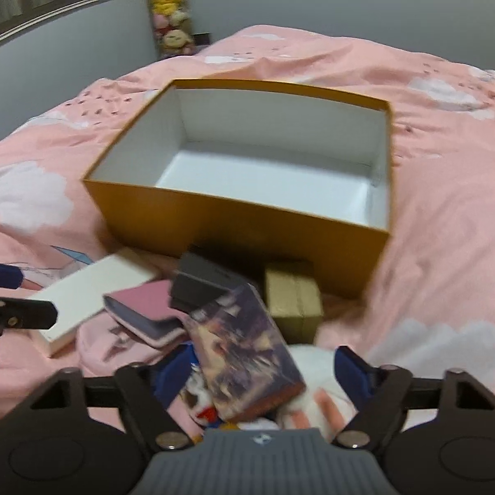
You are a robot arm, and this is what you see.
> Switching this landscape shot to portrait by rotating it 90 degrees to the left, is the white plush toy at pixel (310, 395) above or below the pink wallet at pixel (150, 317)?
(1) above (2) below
(1)
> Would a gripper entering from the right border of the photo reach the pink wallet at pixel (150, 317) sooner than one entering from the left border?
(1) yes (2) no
(2)
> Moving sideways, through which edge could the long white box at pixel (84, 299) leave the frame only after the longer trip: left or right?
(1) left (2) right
(2)
